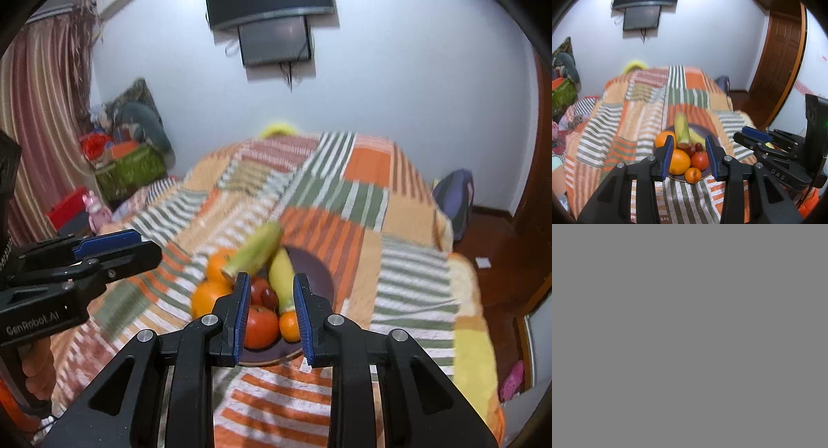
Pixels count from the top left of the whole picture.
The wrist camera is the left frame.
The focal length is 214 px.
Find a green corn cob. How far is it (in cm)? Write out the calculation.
Pixel: (255, 253)
Edges: (244, 243), (266, 263)
Span in pixels = √((266 − 244)² + (263 − 243)²) = 30 px
Real span ≈ 3.7 cm
Distance from the camera = focal length × real span ÷ span in pixels = 214 × 3.7 ÷ 30 = 26.4 cm
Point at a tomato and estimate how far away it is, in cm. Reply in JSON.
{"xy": [261, 327], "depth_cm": 20.3}
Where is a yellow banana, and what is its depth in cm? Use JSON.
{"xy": [281, 279], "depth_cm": 25.9}
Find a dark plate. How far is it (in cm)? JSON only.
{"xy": [318, 267], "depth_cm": 28.6}
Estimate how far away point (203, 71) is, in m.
1.064
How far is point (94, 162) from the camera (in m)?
1.172
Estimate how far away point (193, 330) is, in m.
0.069
